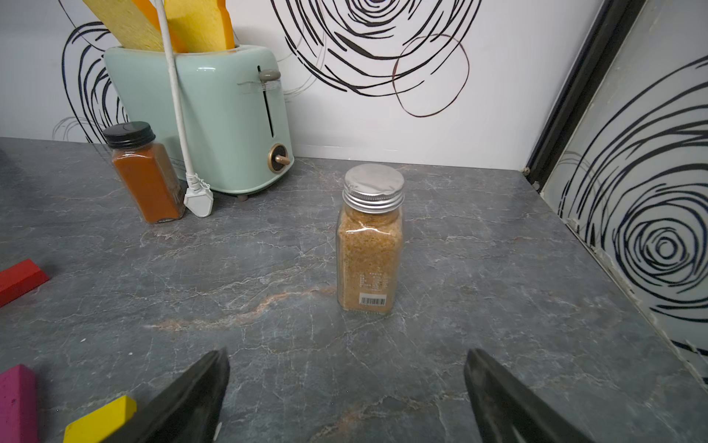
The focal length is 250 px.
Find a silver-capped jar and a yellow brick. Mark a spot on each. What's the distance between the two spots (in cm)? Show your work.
Silver-capped jar: at (370, 226), depth ≈ 17.0 cm
Yellow brick: at (97, 425), depth ≈ 14.9 cm
Offset across the image ≈ 20.0 cm
Depth offset = 17.0 − 14.9 = 2.1 cm
Total distance = √(offset across the image² + depth offset²) = √(20.0² + 2.1²) = 20.1 cm
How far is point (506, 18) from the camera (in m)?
0.36
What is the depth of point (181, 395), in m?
0.07
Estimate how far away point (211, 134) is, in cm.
28.9
